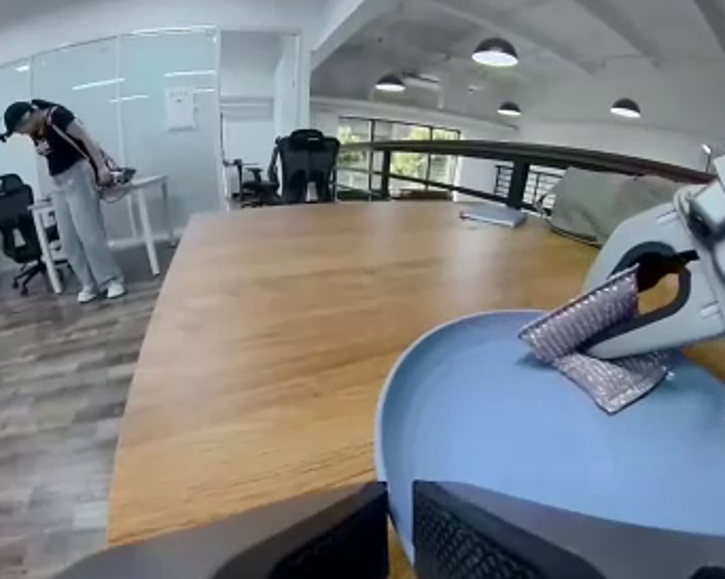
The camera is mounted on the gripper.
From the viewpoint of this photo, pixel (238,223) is 644 millimeters away.
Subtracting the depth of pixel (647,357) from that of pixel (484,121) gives 5603 millimeters.
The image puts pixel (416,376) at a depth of 182 millimeters.
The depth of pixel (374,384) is 203 millimeters.
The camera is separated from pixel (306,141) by 2474 millimeters.
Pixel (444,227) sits 645 millimeters from the camera.
